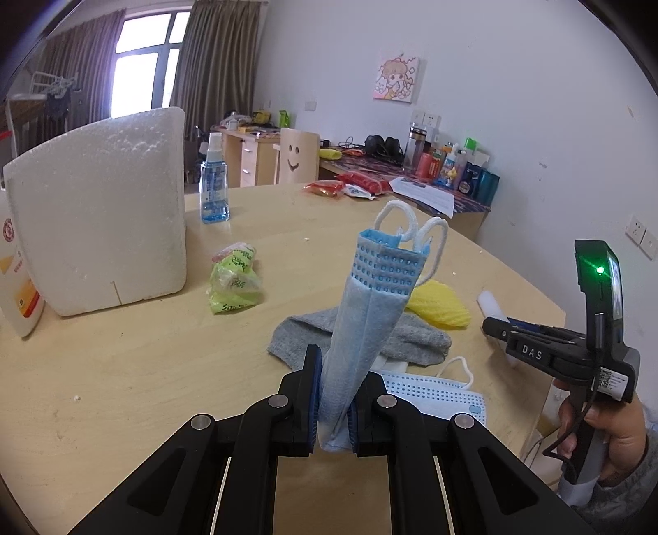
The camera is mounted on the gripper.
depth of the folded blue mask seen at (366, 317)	63mm
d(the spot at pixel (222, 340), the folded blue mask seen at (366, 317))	151mm
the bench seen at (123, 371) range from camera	131mm
